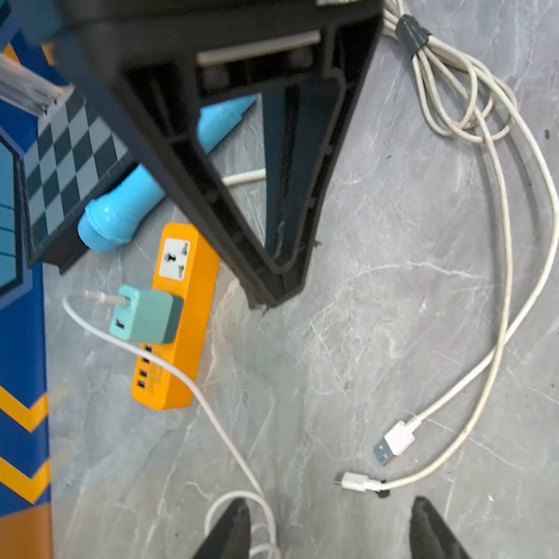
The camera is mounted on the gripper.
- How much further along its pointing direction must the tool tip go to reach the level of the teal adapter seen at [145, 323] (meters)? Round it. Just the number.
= 0.19
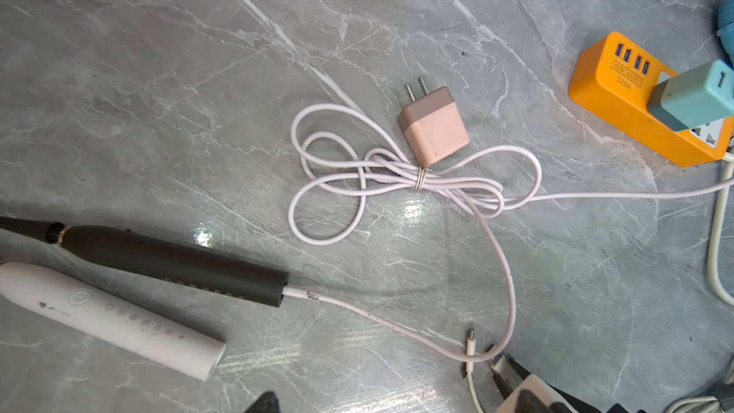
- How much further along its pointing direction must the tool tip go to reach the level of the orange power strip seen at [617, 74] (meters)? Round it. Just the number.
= 0.23
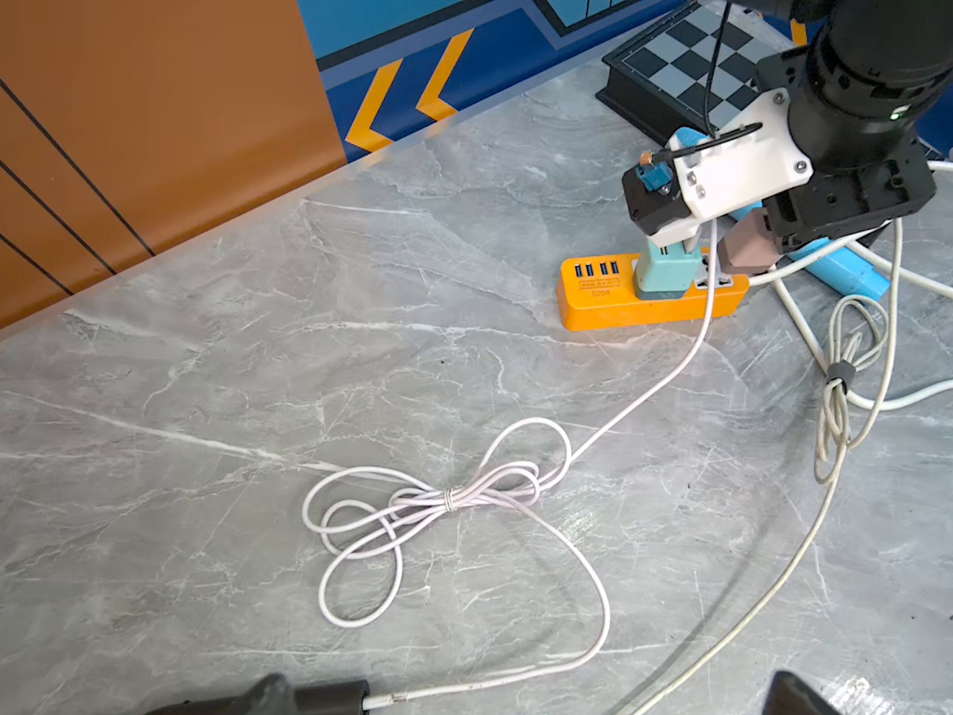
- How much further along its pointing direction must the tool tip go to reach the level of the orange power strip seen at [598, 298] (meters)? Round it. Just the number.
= 0.34
